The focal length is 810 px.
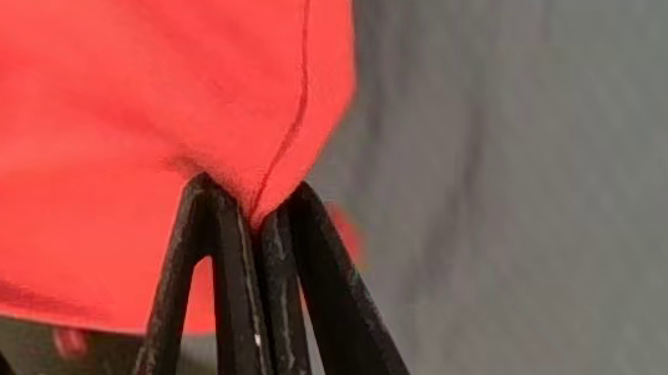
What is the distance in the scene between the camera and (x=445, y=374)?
28.3cm

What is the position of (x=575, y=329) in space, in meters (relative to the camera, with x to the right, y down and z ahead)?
(0.074, 0.045, 0.272)

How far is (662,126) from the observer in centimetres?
25.7

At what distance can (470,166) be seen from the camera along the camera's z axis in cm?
26.2

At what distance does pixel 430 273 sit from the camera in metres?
0.270

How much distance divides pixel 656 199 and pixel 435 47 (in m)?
0.080

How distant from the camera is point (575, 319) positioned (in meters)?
0.271

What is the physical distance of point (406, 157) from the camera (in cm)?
26.4

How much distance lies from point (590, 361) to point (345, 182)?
0.096m

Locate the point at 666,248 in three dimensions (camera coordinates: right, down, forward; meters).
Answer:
(0.098, 0.019, 0.265)

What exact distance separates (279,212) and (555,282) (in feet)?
0.538

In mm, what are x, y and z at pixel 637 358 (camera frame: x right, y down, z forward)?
(93, 54, 273)

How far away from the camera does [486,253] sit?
0.878 ft

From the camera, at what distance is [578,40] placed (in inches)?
9.97

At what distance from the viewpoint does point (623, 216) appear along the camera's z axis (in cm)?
26.3

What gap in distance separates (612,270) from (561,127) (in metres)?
0.048
